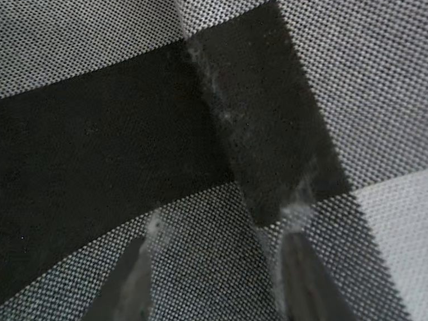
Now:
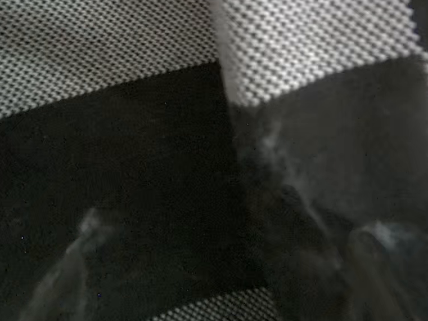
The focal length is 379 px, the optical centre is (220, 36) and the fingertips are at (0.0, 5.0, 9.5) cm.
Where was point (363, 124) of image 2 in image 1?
[254, 44]
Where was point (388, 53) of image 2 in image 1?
[259, 1]
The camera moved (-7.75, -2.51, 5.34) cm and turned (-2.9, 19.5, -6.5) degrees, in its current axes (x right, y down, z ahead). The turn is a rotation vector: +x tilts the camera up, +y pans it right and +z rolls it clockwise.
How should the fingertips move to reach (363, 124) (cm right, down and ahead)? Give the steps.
In image 1: (254, 44)
Lens distortion: small
Corrected for the turn = (254, 44) rotated by (2.9, -19.5, 6.5) degrees = (123, 21)
Shift in x = 123 - 363 = -240 px
Pixels from centre = 123 - 220 = -97 px
Depth = (focal length * move right - pixels from centre * move ahead) / shift = (379 * (-7.75) - (-97) * 5.34) / (-240) = (-2937.25 - (-517.98)) / (-240) = -2419.27 / (-240) = 10.1 cm
Right of the camera = (x - centre x) * depth / focal length = (363 - 220) * 10.1 / 379 = 3.8 cm
Down from the camera = (y - centre y) * depth / focal length = (124 - 36) * 10.1 / 379 = 2.3 cm
From the fingertips = (right, down, depth) - fingertips = (3.8, 2.3, 10.1) - (0.0, 5.0, 9.5) = (3.8, -2.7, 0.6) cm
If I closed now, would that point be between the fingertips? no
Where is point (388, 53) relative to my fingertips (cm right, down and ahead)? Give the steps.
In image 1: (259, 1)
Lens distortion: small
Corrected for the turn = (259, 1) rotated by (2.9, -19.5, 6.5) degrees = (133, -22)
Shift in x = 133 - 388 = -255 px
Pixels from centre = 133 - 220 = -87 px
Depth = (focal length * move right - pixels from centre * move ahead) / shift = (379 * (-7.75) - (-87) * 5.34) / (-255) = (-2937.25 - (-464.58)) / (-255) = -2472.67 / (-255) = 9.7 cm
Right of the camera = (x - centre x) * depth / focal length = (388 - 220) * 9.7 / 379 = 4.3 cm
Down from the camera = (y - centre y) * depth / focal length = (53 - 36) * 9.7 / 379 = 0.4 cm
From the fingertips = (right, down, depth) - fingertips = (4.3, 0.4, 9.7) - (0.0, 5.0, 9.5) = (4.3, -4.6, 0.2) cm
If I closed now, would that point be between the fingertips? no
